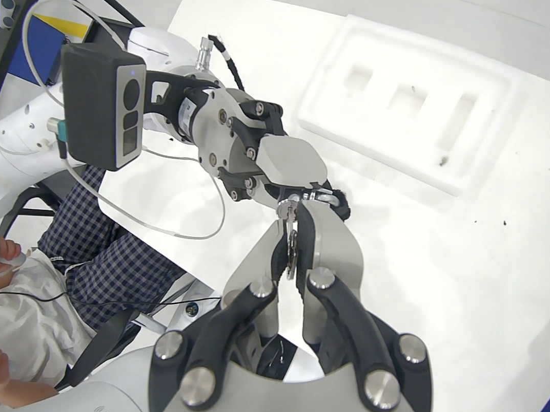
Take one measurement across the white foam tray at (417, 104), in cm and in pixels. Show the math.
Real size ~ 31.4 cm
Opposite edges: (321, 60), (497, 137)
Apparent size = sqrt((497 - 321)**2 + (137 - 60)**2) = 192 px
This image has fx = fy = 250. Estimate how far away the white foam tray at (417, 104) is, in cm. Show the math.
Depth = focal length * real size / apparent size = 250 * 31.4 / 192 = 40.9 cm
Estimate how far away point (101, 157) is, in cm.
14.8
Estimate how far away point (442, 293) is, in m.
0.398
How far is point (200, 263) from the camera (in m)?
0.515
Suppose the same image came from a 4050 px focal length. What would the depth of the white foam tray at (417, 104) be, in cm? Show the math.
Depth = focal length * real size / apparent size = 4050 * 31.4 / 192 = 662.3 cm
